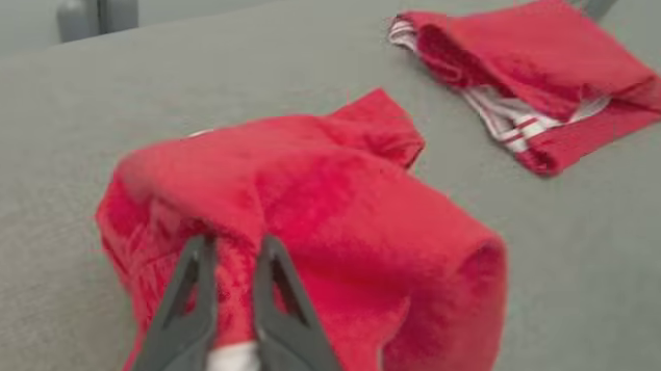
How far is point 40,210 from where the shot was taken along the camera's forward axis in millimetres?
253

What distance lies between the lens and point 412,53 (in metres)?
0.459

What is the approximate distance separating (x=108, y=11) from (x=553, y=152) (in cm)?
55.8

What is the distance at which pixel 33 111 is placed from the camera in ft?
0.996

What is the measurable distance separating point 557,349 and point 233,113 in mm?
241

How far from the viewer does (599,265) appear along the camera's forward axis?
0.351m

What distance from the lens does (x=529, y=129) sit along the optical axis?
15.26 inches

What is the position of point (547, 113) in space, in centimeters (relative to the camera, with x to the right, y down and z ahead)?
(15.1, -5.0, 39.1)

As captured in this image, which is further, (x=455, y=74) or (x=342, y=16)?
(x=342, y=16)

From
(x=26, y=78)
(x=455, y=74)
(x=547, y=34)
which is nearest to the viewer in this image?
(x=26, y=78)

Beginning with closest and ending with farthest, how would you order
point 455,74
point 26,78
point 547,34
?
point 26,78, point 455,74, point 547,34

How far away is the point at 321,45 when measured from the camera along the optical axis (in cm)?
43.5

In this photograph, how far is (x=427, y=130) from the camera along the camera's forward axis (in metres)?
0.386

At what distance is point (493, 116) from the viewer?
1.345 ft

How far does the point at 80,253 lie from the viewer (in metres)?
0.242

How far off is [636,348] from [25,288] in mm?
341

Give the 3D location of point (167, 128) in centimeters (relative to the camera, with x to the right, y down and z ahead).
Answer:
(-10.5, -3.7, 31.9)

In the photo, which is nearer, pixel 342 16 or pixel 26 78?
pixel 26 78

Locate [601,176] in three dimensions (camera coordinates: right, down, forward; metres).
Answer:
(0.200, -0.006, 0.416)

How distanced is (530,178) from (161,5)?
551 millimetres

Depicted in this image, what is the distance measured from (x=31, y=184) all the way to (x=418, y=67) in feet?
1.029

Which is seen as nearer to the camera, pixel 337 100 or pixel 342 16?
pixel 337 100

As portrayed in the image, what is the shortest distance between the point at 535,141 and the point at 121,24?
54.7 centimetres
